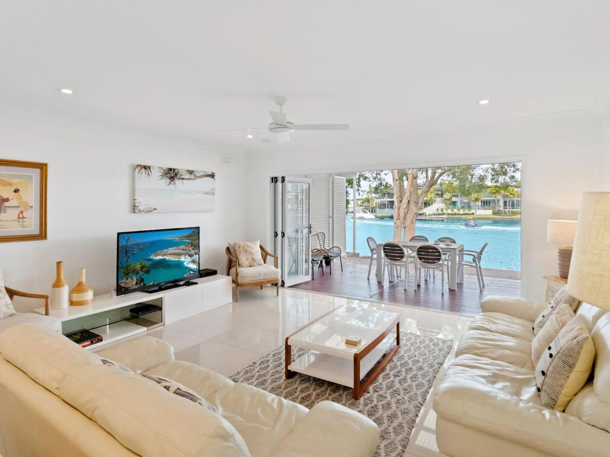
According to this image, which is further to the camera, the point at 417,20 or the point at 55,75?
the point at 55,75

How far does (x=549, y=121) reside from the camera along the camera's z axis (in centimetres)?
404

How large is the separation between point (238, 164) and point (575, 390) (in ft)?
18.5

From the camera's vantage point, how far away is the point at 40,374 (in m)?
1.26

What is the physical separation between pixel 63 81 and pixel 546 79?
4.04 metres

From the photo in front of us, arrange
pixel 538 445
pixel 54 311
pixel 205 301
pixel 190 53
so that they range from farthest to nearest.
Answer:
pixel 205 301 > pixel 54 311 > pixel 190 53 > pixel 538 445

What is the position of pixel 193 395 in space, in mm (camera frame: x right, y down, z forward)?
(-420, 631, 1306)

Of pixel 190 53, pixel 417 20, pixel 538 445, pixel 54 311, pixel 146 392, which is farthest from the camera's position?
pixel 54 311

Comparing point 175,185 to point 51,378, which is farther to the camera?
point 175,185

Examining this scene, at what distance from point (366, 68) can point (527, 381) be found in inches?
91.8

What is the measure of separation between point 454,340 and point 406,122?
2607 millimetres

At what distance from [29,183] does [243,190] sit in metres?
3.29

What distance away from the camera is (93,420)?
1068 mm

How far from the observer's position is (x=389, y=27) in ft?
6.80

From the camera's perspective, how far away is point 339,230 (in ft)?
31.1

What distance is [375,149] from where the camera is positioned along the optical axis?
5.14 m

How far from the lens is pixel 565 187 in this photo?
399 centimetres

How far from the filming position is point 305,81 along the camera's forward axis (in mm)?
2901

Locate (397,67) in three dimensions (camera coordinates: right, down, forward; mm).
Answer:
(700, -1220, 2641)

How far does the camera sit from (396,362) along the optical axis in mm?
3172

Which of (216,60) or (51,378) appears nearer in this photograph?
(51,378)

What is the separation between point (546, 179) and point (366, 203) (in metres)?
6.73

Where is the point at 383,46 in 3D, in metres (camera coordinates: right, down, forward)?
(0.52, -1.20, 2.31)
